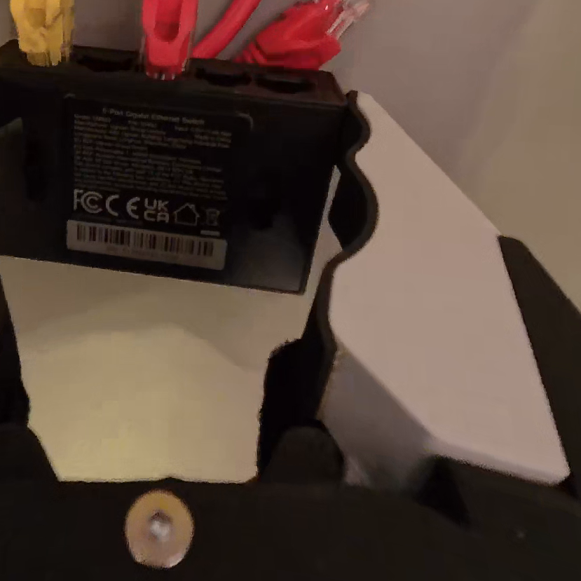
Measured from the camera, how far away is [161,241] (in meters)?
0.138

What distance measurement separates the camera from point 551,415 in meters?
0.077

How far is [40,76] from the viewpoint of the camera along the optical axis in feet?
0.358

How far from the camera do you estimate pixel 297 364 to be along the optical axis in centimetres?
18.7
